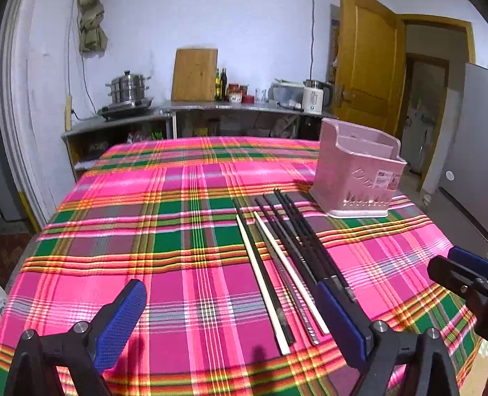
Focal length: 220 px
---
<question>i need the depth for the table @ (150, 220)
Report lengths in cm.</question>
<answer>28.5 centimetres</answer>
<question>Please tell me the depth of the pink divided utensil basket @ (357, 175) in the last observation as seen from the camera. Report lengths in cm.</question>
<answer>29.6 centimetres</answer>
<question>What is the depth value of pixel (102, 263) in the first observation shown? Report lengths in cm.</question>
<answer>20.8 centimetres</answer>
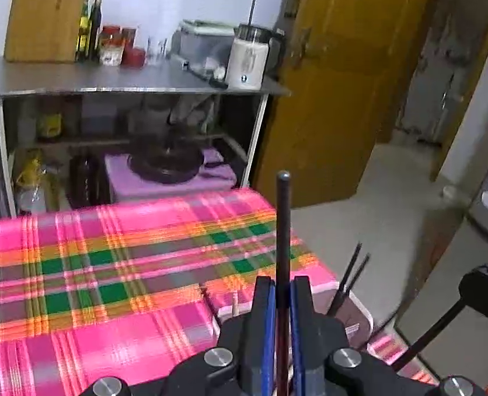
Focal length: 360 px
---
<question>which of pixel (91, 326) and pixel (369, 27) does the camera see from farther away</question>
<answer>pixel (369, 27)</answer>
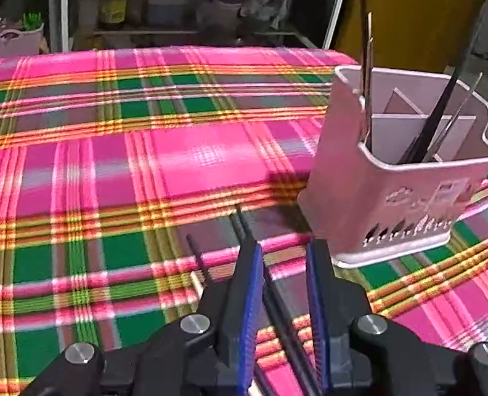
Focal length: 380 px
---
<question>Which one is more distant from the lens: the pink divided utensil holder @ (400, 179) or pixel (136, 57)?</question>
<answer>pixel (136, 57)</answer>
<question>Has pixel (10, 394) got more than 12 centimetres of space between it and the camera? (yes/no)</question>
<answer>yes</answer>
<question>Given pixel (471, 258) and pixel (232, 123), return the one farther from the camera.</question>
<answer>pixel (232, 123)</answer>
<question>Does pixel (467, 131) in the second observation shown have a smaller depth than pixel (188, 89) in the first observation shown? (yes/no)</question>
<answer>no</answer>
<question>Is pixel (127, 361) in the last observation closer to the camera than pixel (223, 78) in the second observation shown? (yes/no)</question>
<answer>yes</answer>
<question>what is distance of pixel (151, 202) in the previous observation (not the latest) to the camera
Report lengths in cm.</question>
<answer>65.9 centimetres</answer>
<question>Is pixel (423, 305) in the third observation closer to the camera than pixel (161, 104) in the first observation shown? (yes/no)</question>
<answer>yes</answer>
